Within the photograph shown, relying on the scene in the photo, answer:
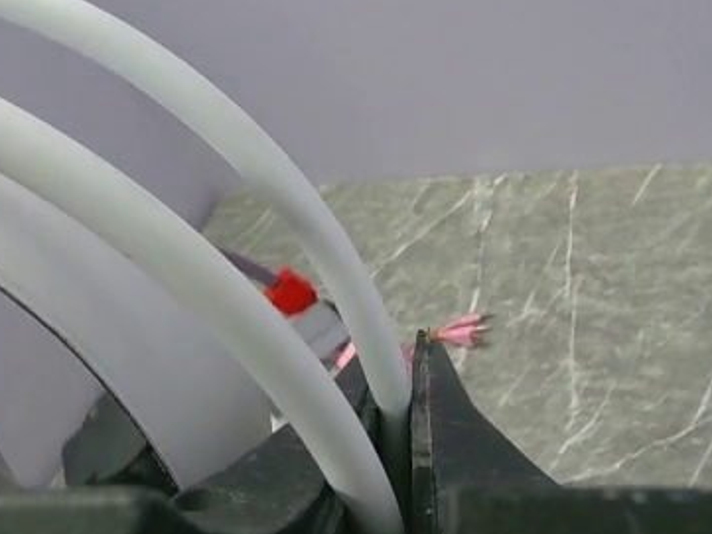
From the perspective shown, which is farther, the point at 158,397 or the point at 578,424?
the point at 578,424

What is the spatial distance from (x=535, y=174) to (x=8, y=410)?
65.3 centimetres

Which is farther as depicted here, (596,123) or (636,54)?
(596,123)

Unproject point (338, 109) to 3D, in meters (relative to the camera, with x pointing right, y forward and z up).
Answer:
(-0.020, 0.933, 0.189)

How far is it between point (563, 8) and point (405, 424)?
0.67 meters

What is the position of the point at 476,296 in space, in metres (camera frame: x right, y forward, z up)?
(0.126, 0.804, -0.031)

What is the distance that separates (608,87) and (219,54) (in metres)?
0.46

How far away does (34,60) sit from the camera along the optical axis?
943 mm

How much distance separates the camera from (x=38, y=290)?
0.10 m

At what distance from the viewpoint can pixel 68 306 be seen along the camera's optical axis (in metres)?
0.10

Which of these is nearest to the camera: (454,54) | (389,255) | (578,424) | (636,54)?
(578,424)

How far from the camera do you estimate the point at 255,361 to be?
82mm

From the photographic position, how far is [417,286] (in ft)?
2.80

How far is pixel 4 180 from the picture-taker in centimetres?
9.6

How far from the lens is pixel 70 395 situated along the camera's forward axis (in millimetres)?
970

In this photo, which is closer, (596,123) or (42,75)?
(596,123)

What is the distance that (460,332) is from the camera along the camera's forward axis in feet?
2.55

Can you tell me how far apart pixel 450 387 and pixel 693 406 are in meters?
0.58

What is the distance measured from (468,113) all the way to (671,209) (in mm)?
245

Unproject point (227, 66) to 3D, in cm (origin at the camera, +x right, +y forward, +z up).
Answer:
(-15.2, 94.7, 24.2)

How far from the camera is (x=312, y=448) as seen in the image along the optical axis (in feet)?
0.28

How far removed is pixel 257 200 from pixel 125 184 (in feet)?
3.40

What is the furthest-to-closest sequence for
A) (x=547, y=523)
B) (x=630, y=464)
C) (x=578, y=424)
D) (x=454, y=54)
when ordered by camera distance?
(x=454, y=54), (x=578, y=424), (x=630, y=464), (x=547, y=523)
